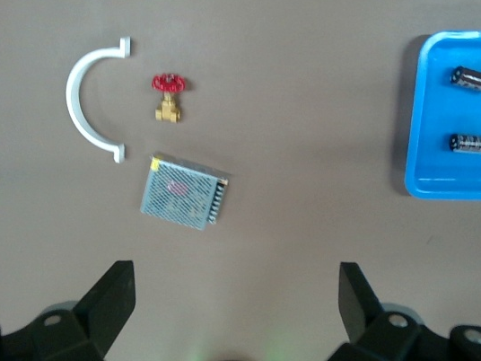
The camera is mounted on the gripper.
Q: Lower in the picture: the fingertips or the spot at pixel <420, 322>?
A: the spot at pixel <420, 322>
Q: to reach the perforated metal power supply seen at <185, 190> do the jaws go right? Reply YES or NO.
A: NO
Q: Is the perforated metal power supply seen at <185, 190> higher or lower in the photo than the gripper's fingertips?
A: higher
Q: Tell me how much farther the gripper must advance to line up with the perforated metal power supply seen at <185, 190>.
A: 412 mm
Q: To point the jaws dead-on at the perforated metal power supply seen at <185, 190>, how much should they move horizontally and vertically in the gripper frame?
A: 112 mm left, 43 mm down
